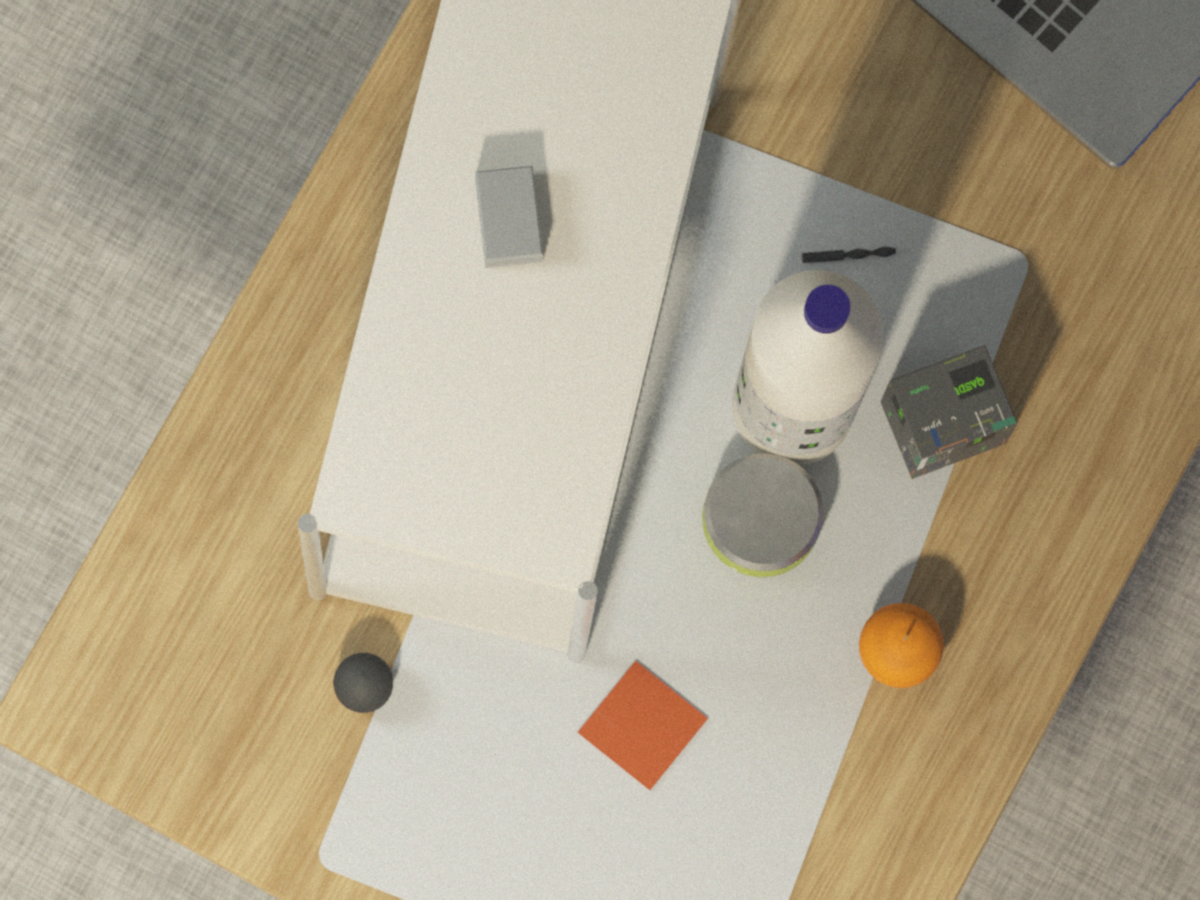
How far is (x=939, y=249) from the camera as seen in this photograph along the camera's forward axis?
338.1 cm

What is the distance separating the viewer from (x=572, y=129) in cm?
311.7

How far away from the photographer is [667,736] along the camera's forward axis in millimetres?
3300

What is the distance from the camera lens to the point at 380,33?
410.8 centimetres

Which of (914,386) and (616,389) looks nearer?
(616,389)

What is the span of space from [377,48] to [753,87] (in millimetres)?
772

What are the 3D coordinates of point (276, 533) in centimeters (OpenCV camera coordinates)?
(-23.1, 6.0, 332.4)

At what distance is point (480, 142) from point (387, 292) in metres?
0.120

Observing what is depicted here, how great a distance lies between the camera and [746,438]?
3333 millimetres

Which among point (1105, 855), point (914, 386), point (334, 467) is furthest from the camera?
point (1105, 855)

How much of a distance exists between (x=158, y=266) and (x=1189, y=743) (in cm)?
98.4

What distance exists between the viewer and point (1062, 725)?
4004mm

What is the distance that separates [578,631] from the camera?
3179mm

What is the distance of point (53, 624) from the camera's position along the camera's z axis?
10.844 feet

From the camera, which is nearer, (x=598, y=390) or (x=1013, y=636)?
(x=598, y=390)

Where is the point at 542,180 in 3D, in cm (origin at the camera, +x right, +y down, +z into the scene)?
(-3.8, -18.0, 310.9)

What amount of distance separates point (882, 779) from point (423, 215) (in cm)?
54.2
